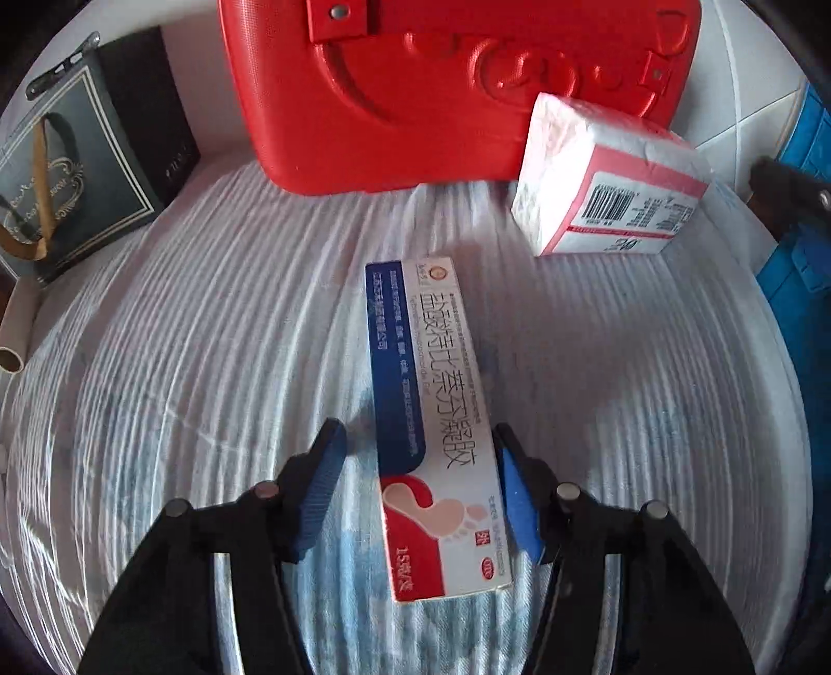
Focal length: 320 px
true width of the ointment box:
4.1cm
camera-nearest of the red case and the ribbed white cloth:
the red case
